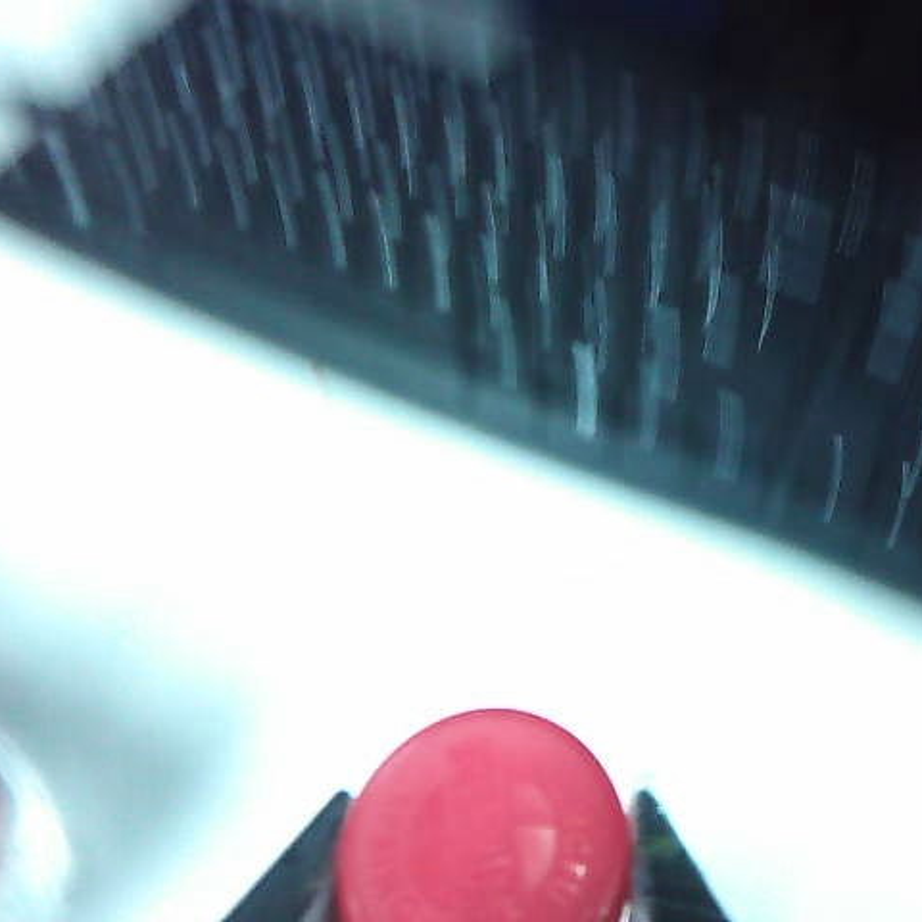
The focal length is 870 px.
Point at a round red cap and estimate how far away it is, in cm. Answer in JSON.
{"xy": [492, 821], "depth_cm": 9.1}
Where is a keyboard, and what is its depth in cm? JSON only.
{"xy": [842, 337], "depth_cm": 27.1}
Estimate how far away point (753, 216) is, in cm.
29.0
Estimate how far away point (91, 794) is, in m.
0.207
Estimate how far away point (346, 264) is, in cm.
27.7
